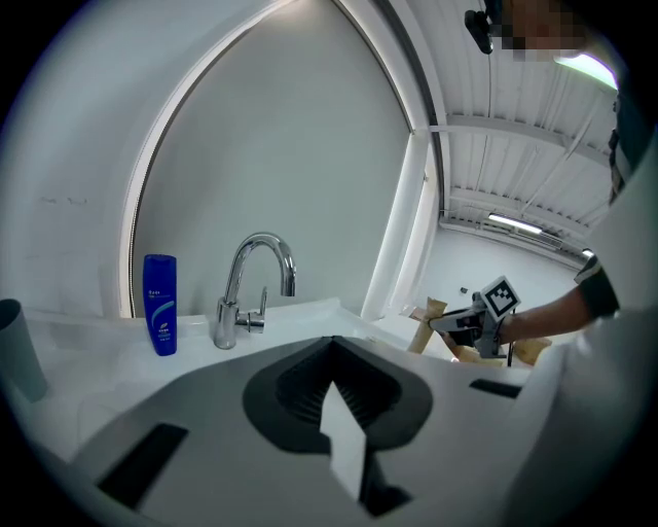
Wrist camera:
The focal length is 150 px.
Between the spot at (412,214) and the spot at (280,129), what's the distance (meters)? Best guess: 1.283 m.
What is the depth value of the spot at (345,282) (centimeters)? 102.1 cm or so.
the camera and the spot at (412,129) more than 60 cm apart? Yep.
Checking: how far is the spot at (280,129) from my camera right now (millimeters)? I'd estimate 407 mm.
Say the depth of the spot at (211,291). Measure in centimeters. The spot at (211,291) sits about 39.7 cm away.
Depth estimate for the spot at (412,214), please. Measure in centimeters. I'd say 129.6 cm.
